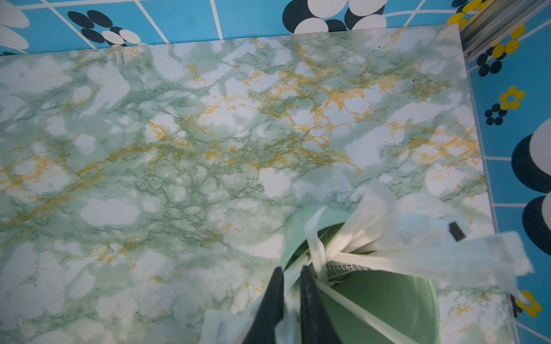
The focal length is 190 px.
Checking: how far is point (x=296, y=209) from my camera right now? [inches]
I'd estimate 10.8 inches.

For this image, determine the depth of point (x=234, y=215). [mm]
I'd say 273 millimetres.

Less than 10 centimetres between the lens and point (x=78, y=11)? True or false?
False

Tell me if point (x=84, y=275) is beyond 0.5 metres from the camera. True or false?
False

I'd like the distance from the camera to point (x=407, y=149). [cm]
It's about 28.8 centimetres away.

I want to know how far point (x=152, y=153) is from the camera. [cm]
About 28.3 centimetres.

